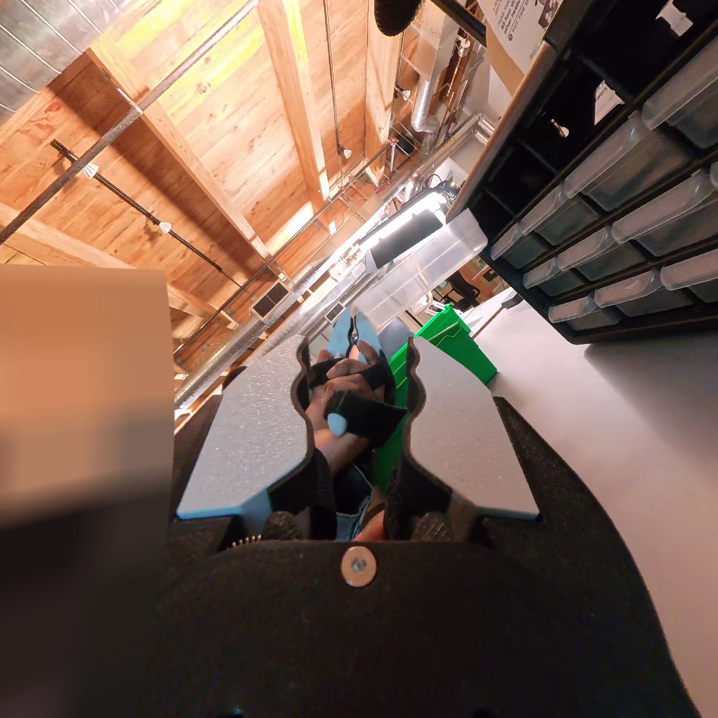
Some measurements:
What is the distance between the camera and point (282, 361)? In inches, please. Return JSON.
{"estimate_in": 4.3}
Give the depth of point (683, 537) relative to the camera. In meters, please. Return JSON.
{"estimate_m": 0.139}
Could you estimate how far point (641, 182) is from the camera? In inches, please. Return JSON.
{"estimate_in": 7.3}
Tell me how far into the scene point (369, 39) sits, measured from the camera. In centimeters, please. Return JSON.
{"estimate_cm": 337.5}
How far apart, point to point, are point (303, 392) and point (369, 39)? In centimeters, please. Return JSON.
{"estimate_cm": 485.7}
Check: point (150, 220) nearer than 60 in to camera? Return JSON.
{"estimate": false}
